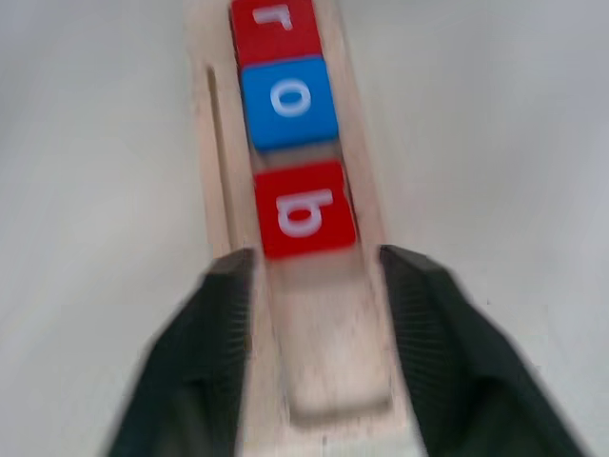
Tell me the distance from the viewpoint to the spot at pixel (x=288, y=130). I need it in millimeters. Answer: About 131mm from the camera.
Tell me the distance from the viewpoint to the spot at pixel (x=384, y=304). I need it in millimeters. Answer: About 126mm from the camera.
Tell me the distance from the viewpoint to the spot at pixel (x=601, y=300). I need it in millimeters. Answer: About 133mm from the camera.
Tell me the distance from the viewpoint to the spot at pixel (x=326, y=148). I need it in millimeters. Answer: About 137mm from the camera.
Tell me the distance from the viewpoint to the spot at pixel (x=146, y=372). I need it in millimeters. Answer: About 63mm from the camera.
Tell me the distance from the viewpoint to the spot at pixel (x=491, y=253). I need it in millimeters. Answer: About 137mm from the camera.
